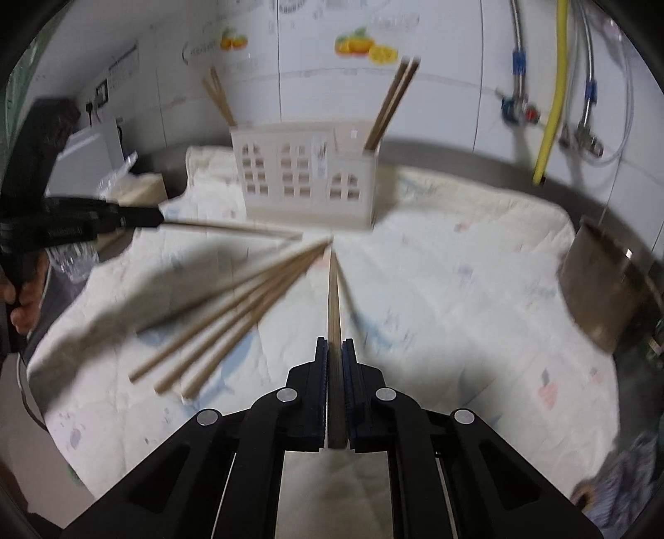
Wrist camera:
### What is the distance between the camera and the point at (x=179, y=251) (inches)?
12 inches.

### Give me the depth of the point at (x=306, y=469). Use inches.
5 inches.

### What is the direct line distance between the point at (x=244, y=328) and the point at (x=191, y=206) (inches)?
12 inches.

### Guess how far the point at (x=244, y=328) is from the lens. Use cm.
21 centimeters.

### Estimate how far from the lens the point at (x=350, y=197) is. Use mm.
306 millimeters.

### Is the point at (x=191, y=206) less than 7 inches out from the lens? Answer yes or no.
No.

